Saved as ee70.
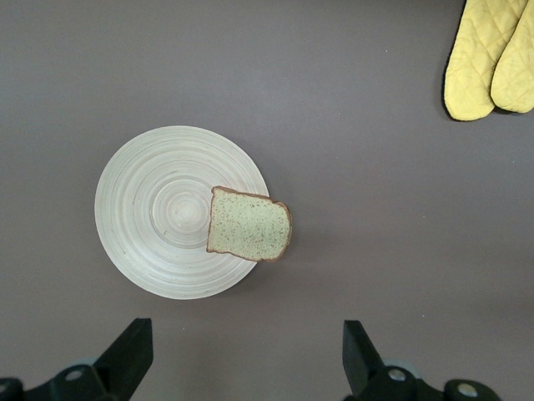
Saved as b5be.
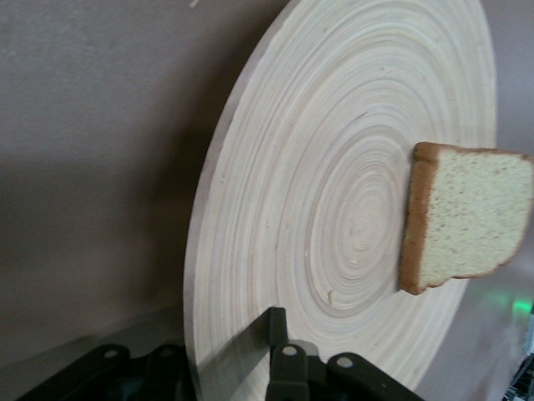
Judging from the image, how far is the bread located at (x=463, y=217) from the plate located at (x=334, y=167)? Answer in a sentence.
Taking depth into account, the bread located at (x=463, y=217) and the plate located at (x=334, y=167) are 5.5 inches apart.
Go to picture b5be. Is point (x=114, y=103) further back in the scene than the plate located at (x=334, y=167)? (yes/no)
no
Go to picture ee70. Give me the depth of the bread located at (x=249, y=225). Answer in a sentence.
The distance from the camera to the bread located at (x=249, y=225) is 21.2 inches.
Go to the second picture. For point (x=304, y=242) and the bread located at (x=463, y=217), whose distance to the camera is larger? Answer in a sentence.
Of the two, point (x=304, y=242) and the bread located at (x=463, y=217), the farther is the bread located at (x=463, y=217).
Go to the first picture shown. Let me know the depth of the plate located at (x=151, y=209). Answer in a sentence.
In camera coordinates, the plate located at (x=151, y=209) has a depth of 22.6 inches.
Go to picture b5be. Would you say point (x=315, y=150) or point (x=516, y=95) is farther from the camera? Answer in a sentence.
In terms of distance to the camera, between point (x=315, y=150) and point (x=516, y=95) the larger belongs to point (x=516, y=95).
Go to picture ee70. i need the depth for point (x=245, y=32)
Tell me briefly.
The z-distance from the camera to point (x=245, y=32) is 21.2 inches.
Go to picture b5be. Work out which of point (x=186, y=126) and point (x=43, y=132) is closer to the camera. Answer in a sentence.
Point (x=186, y=126) and point (x=43, y=132) differ in depth, and the closer of them is point (x=43, y=132).
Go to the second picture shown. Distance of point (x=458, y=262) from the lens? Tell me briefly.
The camera is separated from point (x=458, y=262) by 10.2 inches.
